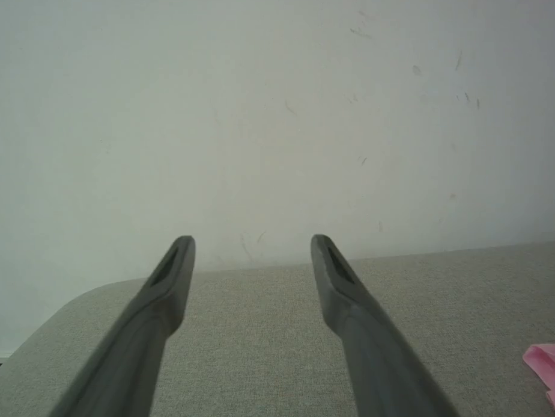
What depth would a depth sensor at the camera report for the surface at x=554, y=313? [centimetres] Answer in JSON.
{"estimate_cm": 28.0}
The surface at x=80, y=169 closer than 20 cm to the lens? Answer in JSON.
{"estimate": false}
Which is the more faraway one, the surface at x=36, y=221 or the surface at x=405, y=53? Answer in JSON.
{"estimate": "surface at x=36, y=221"}
Please tell me the depth of the surface at x=3, y=157 as seen from the camera. [centimetres] Answer in JSON.
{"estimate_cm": 50.1}
From where this photo was taken, how far away is the surface at x=184, y=165? [centimetres] Answer in JSON.
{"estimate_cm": 52.4}
Estimate, in the real 3D scene, the distance from the surface at x=554, y=313 to the surface at x=80, y=169. [centimetres] Answer in JSON.
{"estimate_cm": 69.3}
